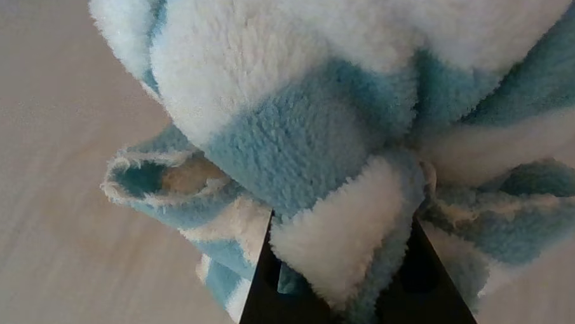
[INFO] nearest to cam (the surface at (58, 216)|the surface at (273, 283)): The surface at (273, 283).
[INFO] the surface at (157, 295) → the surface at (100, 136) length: 16 centimetres.
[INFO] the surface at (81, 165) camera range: 38 centimetres.
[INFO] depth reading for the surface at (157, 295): 32 centimetres.
